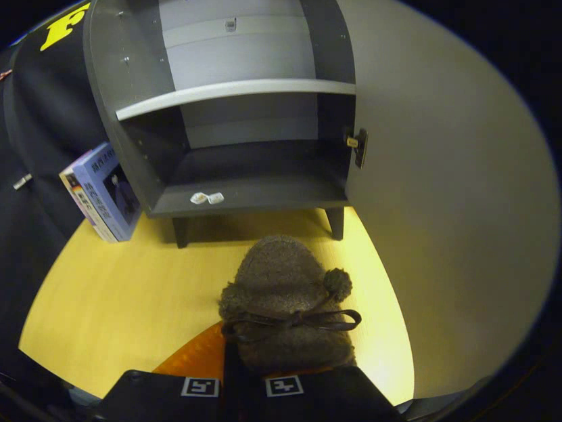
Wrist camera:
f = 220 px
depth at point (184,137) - 554 millimeters
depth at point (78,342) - 220 millimeters
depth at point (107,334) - 256 millimeters
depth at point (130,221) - 488 millimeters
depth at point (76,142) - 455 millimeters
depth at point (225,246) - 446 millimeters
